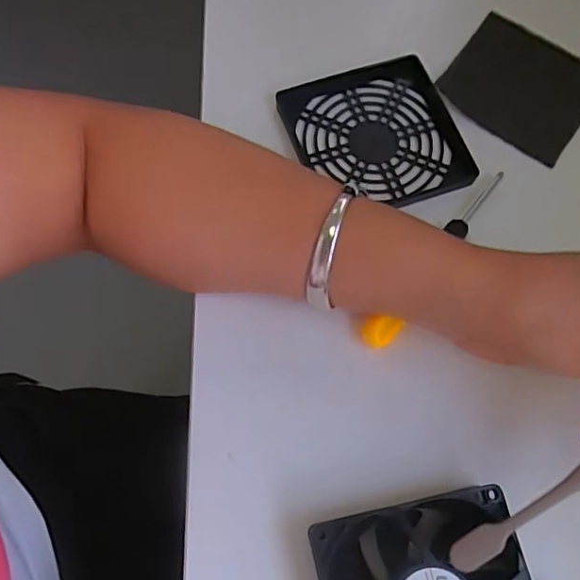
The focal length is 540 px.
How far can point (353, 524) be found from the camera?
0.778 ft

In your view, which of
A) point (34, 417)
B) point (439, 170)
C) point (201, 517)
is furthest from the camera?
point (34, 417)

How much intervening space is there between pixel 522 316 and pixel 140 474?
0.388m

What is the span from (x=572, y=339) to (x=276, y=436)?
14.7 cm

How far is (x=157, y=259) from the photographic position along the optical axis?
0.933 ft

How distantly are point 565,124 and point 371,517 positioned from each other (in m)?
0.279

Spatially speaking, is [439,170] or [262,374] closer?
[262,374]

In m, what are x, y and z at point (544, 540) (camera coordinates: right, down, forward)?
(0.130, 0.128, 0.259)

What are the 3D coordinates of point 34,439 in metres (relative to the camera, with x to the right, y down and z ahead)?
(-0.228, 0.135, 0.466)

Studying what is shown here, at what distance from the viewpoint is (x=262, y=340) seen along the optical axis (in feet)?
0.963

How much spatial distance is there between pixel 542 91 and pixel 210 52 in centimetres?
56.7

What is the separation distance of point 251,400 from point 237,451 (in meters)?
0.028

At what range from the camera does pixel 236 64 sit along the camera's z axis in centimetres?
84.5

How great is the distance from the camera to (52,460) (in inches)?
18.38

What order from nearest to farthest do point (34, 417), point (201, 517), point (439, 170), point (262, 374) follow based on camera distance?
point (201, 517) < point (262, 374) < point (439, 170) < point (34, 417)

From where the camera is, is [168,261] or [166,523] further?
[166,523]

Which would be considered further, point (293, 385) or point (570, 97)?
point (570, 97)

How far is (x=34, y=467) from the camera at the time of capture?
460mm

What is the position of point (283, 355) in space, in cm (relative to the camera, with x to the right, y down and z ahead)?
(-0.4, 3.7, 29.1)

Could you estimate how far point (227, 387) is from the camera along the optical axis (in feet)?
0.935

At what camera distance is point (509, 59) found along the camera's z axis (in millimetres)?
381

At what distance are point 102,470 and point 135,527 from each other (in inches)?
2.38

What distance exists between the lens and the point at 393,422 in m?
0.274
